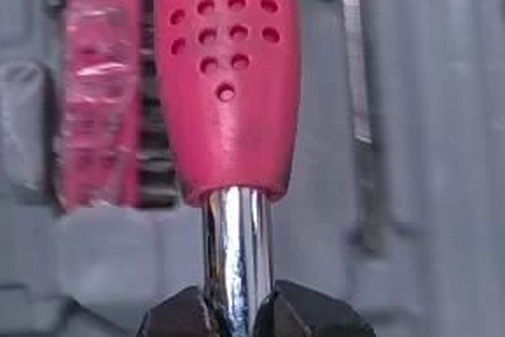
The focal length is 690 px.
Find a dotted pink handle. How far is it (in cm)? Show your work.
Location: (226, 9)
Opposite edges: (157, 18), (296, 11)
Apparent size = √((296 - 157)² + (18 - 11)²) = 139 px
Real size ≈ 2.2 cm
Depth = focal length · real size / apparent size = 690 · 2.2 / 139 = 10.9 cm
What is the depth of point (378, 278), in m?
0.140
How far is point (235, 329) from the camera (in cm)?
9.2
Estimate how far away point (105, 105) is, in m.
0.146
